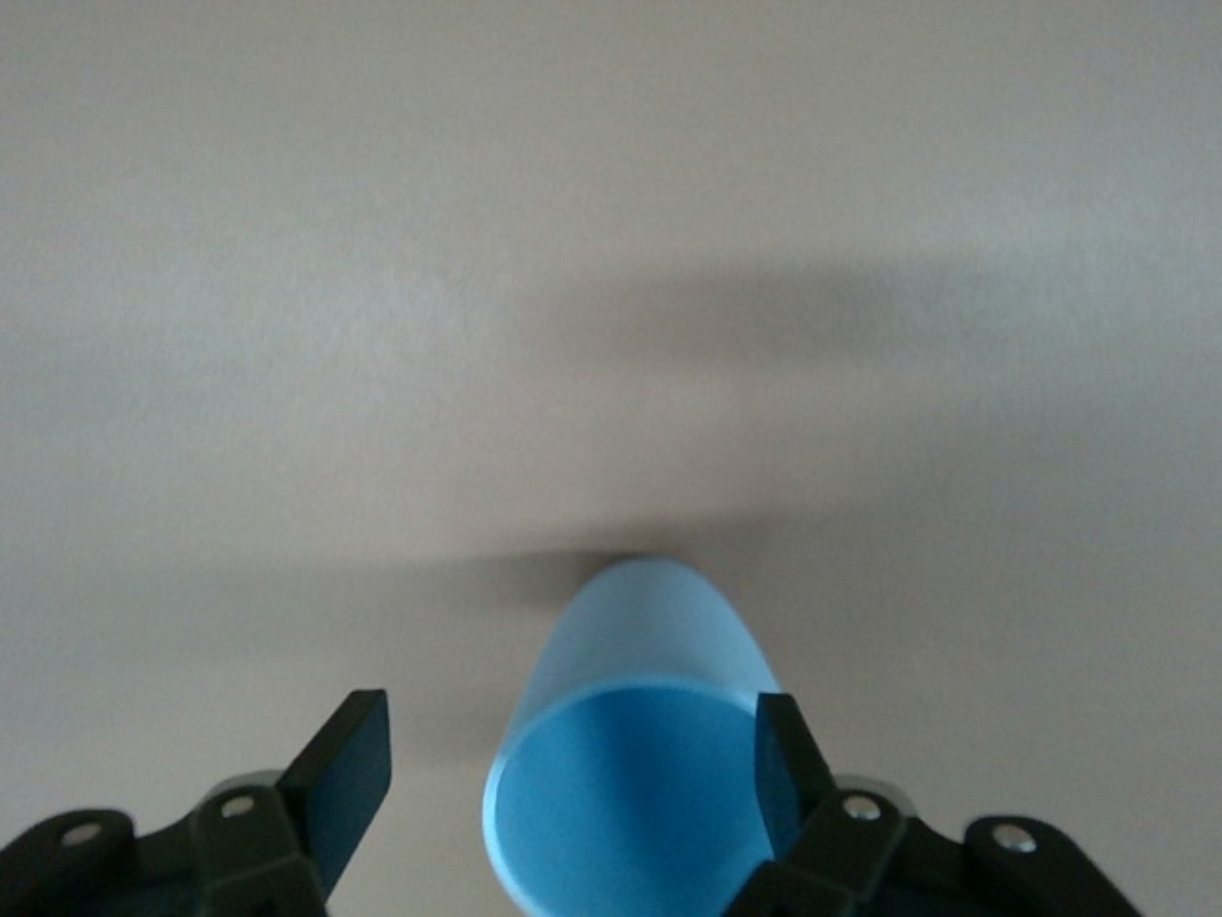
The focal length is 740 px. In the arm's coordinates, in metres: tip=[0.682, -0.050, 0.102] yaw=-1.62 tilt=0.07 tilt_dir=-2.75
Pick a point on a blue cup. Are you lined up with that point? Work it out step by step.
Blue cup: at (621, 810)
Spot straight below the gripper: (578, 613)
Error right in the image: about 0.013 m
Error up in the image: about -0.040 m
Image right, in the arm's axes = (cos(yaw), sin(yaw)) = (cos(-1.62), sin(-1.62)) = (-0.049, -0.999)
Image up, in the arm's axes = (-sin(yaw), cos(yaw)) = (0.999, -0.049)
Move = error right * image right + error up * image up = 0.013 * (-0.049, -0.999) + (-0.040) * (0.999, -0.049) = (-0.041, -0.011) m
New position = tip + move = (0.682, -0.050) + (-0.041, -0.011) = (0.641, -0.061) m
Length of the move = sqrt((-0.041)^2 + (-0.011)^2) = 0.042 m
Lined up (within 0.02 m)? 0.042 >= 0.02, so no
